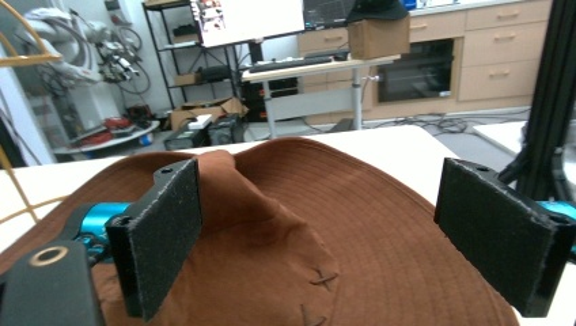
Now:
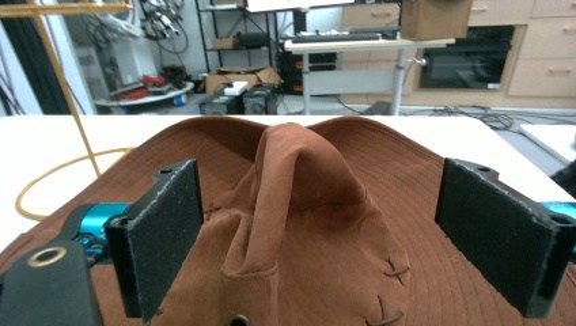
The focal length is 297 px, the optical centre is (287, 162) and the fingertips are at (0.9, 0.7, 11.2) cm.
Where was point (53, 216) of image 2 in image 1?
out of view
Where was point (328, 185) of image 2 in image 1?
[229, 204]
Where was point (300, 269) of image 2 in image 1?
[217, 289]
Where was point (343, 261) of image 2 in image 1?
[265, 276]
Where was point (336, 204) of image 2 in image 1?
[249, 222]
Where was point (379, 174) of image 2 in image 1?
[318, 189]
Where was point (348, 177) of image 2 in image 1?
[249, 194]
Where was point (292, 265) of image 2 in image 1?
[208, 286]
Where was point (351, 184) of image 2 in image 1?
[254, 200]
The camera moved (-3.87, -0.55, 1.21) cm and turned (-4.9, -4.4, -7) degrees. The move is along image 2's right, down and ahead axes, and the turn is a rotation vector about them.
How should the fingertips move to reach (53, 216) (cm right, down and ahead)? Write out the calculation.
In image 1: out of view, so can't triangulate
Estimated depth ~ 22.2 cm
Right of the camera ~ -17.7 cm
Down from the camera ~ 4.1 cm
Offset = (right, down, depth) - fingertips = (-17.7, 4.1, 22.2) - (0.9, 0.7, 11.2) = (-18.6, 3.4, 11.0) cm
Is that point where the fingertips would close? no
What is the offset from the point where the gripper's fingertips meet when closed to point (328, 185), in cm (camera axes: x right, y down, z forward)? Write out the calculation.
In image 1: (229, 204)
Lens distortion: small
Corrected for the turn = (229, 204) rotated by (4.9, 4.4, 7) degrees = (250, 172)
Disparity in x = 250 - 328 = -78 px
Pixels from centre = 250 - 287 = -37 px
Depth = (focal length * move right - pixels from centre * move ahead) / disparity = (297 * (-3.87) - (-37) * 1.21) / (-78) = (-1149.39 - (-44.77)) / (-78) = -1104.62 / (-78) = 14.2 cm
Right of the camera = (x - centre x) * depth / focal length = (328 - 287) * 14.2 / 297 = 2.0 cm
Down from the camera = (y - centre y) * depth / focal length = (185 - 162) * 14.2 / 297 = 1.1 cm
Offset = (right, down, depth) - fingertips = (2.0, 1.1, 14.2) - (0.9, 0.7, 11.2) = (1.1, 0.4, 3.0) cm
Is that point where the fingertips would close? no
